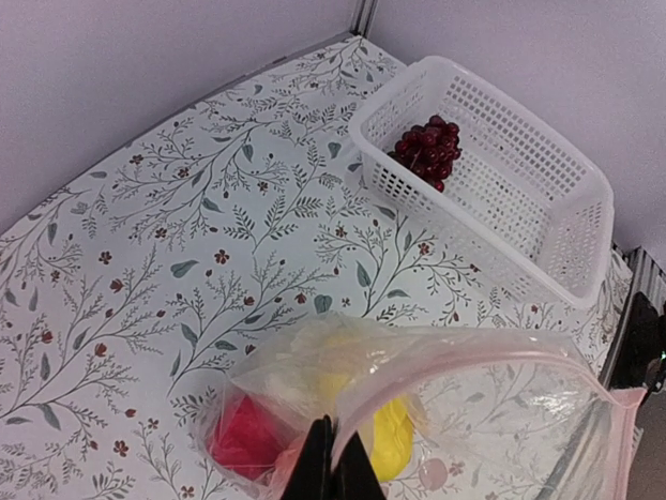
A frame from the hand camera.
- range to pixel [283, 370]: 32.8 centimetres.
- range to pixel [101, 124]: 40.0 centimetres.
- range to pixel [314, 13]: 56.0 centimetres.
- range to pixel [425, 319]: 40.5 centimetres.
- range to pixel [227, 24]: 44.4 centimetres.
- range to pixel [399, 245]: 44.3 centimetres.
